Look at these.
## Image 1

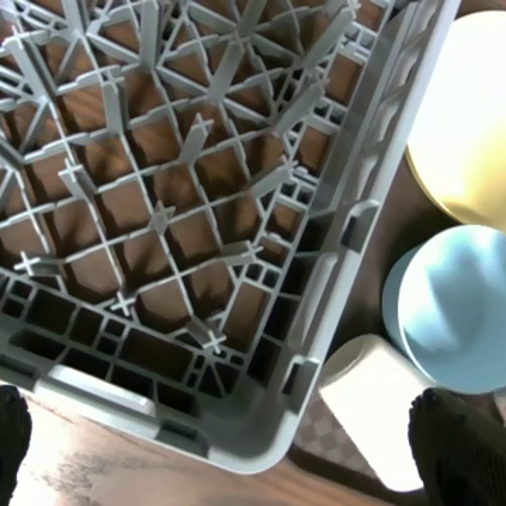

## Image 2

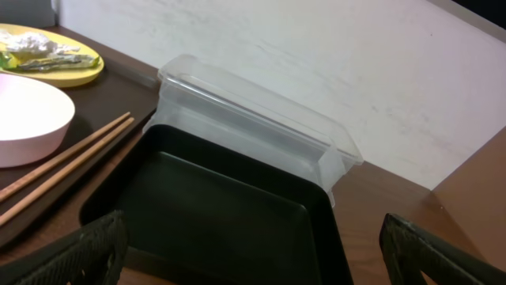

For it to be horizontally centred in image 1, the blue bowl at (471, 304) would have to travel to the left.
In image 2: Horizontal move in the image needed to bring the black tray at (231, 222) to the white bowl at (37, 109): left.
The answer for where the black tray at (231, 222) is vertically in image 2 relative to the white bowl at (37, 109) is down.
